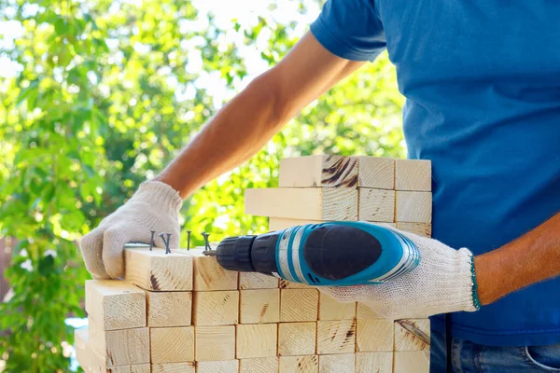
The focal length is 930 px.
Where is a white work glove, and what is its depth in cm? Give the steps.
Location: (421, 284)
Edge pixels: (320, 290), (473, 273)
Apparent size = sqrt((473 - 320)**2 + (290 - 273)**2) = 154 px
Real size ~ 16.4 cm
Distance = focal length * real size / apparent size = 930 * 16.4 / 154 = 99.0 cm
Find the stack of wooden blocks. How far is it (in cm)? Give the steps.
Location: (258, 304)
Edge pixels: (78, 357), (428, 228)
Apparent size = sqrt((428 - 78)**2 + (357 - 228)**2) = 373 px
Real size ~ 42.7 cm
Distance = focal length * real size / apparent size = 930 * 42.7 / 373 = 106.5 cm
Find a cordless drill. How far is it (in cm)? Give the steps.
Location: (323, 254)
Edge pixels: (205, 252), (418, 254)
Apparent size = sqrt((418 - 205)**2 + (254 - 252)**2) = 213 px
Real size ~ 21.5 cm
Distance = focal length * real size / apparent size = 930 * 21.5 / 213 = 93.9 cm
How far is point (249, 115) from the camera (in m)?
1.318
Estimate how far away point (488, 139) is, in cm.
108.1
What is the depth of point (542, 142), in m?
1.062
